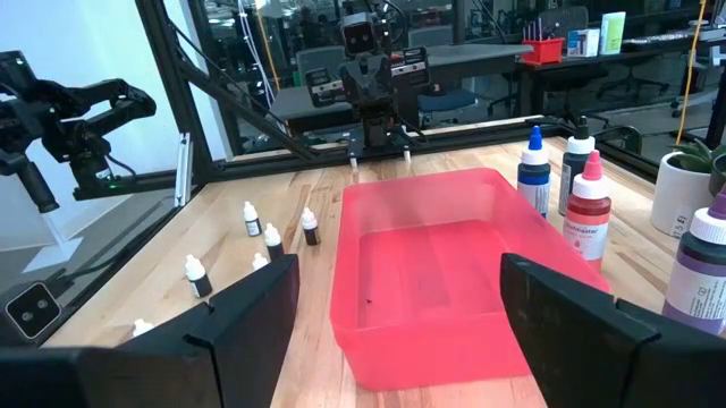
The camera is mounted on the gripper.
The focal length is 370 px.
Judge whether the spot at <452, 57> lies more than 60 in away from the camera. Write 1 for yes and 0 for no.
0
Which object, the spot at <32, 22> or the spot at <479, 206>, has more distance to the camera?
The spot at <32, 22>
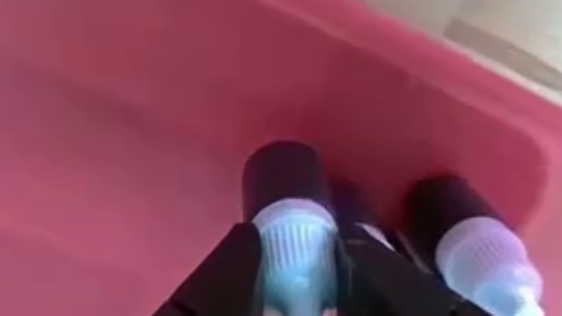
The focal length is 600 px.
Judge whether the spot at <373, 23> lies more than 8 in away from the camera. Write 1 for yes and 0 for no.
0
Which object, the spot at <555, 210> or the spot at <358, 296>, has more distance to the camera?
The spot at <555, 210>
